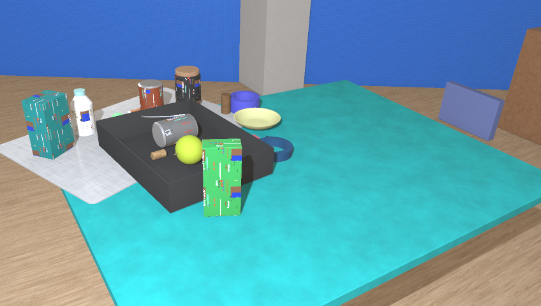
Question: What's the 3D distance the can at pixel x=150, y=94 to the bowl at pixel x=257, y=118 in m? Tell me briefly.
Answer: Roughly 0.34 metres in a straight line.

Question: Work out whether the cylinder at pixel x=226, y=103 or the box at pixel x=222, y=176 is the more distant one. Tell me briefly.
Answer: the cylinder

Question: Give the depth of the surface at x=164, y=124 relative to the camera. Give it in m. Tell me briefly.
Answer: The depth is 1.27 metres.

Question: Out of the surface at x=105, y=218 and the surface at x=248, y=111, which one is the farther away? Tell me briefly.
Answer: The surface at x=248, y=111 is the more distant one.

